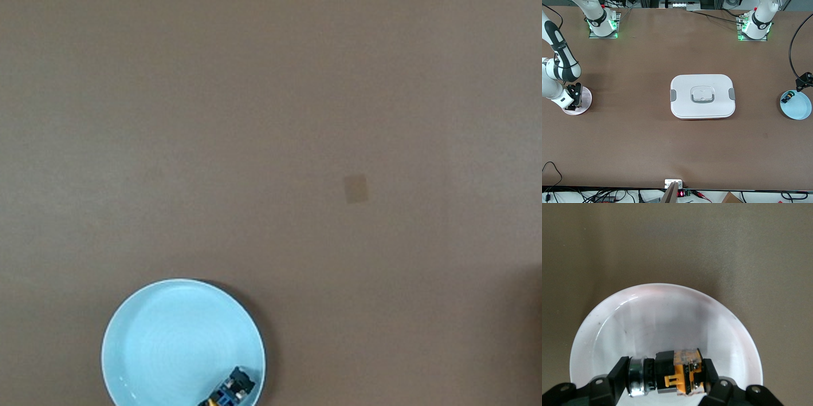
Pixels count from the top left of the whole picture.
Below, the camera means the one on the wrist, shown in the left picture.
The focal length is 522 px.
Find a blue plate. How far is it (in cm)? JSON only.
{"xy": [164, 354], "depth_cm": 58.8}
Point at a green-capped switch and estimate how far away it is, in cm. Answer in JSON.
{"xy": [221, 402], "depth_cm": 55.0}
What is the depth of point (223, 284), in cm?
58.3
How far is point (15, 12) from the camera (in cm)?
58.1
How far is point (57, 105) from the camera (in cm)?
58.4
